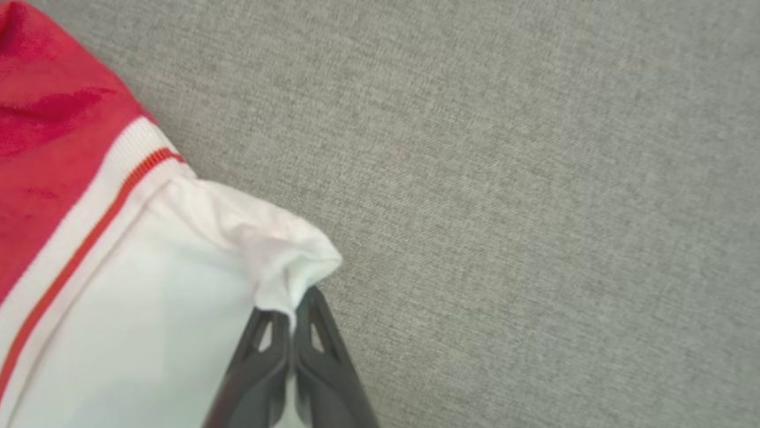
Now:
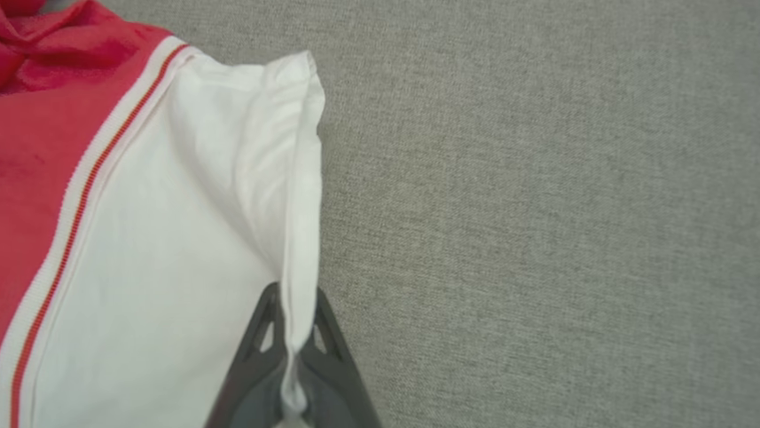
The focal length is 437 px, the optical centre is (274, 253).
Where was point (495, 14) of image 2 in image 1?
[610, 126]
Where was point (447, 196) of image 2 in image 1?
[502, 375]
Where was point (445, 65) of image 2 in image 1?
[536, 192]
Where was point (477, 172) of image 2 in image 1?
[543, 349]
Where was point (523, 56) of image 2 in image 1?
[630, 196]
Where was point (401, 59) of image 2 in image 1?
[484, 173]
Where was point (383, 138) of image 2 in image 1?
[442, 284]
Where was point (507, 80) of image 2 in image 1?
[604, 228]
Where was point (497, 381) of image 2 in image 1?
out of view
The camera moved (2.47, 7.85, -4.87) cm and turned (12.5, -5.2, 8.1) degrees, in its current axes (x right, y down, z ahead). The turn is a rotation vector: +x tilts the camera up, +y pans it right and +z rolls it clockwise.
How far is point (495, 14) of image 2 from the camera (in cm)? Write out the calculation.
Match in image 1: (610, 126)
Lens distortion: small
Without the rotation = (610, 126) rotated by (-12.5, 5.2, -8.1) degrees = (642, 170)
Parallax in y = 170 − 14 = 156 px
Pixels from centre = 170 − 253 = -83 px
Depth = (focal length × move down − pixels from centre × move ahead) / parallax = (437 × 7.85 − (-83) × (-4.87)) / 156 = (3430.45 − 404.21) / 156 = 3026.24 / 156 = 19.4 cm
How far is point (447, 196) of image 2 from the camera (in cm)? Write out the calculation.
Match in image 1: (502, 375)
Lens distortion: small
Without the rotation = (502, 375) rotated by (-12.5, 5.2, -8.1) degrees = (603, 454)
Parallax in y = 454 − 196 = 258 px
Pixels from centre = 454 − 253 = 201 px
Depth = (focal length × move down − pixels from centre × move ahead) / parallax = (437 × 7.85 − 201 × (-4.87)) / 258 = (3430.45 − (-978.87)) / 258 = 4409.32 / 258 = 17.1 cm
